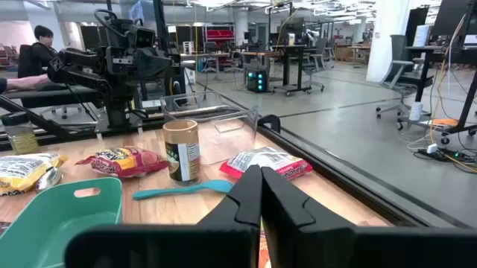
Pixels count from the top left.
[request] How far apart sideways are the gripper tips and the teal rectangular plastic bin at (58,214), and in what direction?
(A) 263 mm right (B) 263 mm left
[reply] (B) 263 mm left
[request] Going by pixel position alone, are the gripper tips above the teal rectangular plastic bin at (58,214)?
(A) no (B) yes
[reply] (B) yes
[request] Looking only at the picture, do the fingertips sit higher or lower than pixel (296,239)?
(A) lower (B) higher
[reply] (B) higher
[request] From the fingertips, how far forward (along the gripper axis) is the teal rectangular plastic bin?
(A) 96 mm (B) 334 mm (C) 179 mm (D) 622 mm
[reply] (C) 179 mm
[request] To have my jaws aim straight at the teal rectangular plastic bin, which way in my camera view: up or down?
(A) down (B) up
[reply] (A) down
